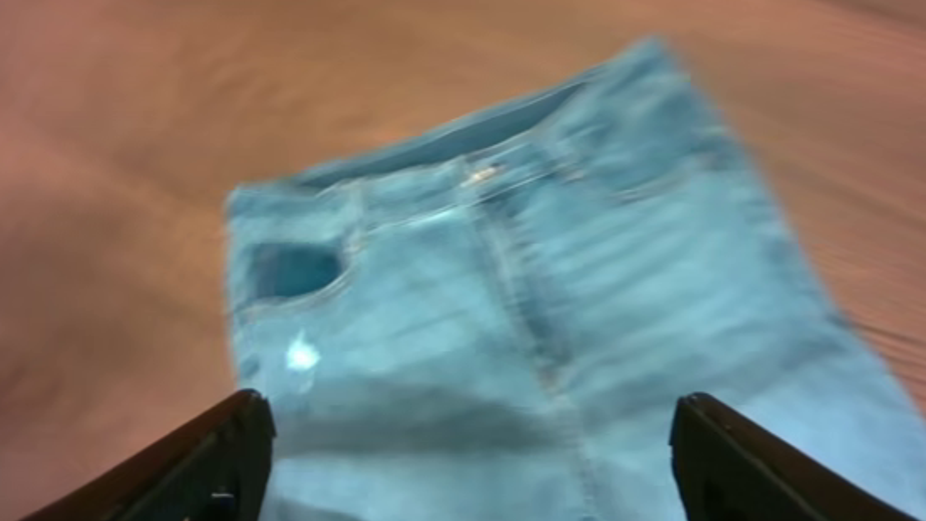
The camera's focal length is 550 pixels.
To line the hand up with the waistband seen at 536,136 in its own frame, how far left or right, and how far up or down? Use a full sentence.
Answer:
The in-plane displacement from the gripper axis to the waistband seen at 536,136 amounts to 5.1 centimeters to the right and 5.0 centimeters down.
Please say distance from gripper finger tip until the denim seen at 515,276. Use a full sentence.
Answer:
The denim seen at 515,276 sits 31.9 centimeters from the gripper's fingertips.
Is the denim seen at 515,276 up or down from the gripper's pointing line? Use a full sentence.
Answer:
In the tool frame, the vertical direction toward the denim seen at 515,276 is down.
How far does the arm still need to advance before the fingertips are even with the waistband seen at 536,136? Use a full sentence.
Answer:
The gripper's remaining advance to be level with the waistband seen at 536,136 is 35.7 centimeters.
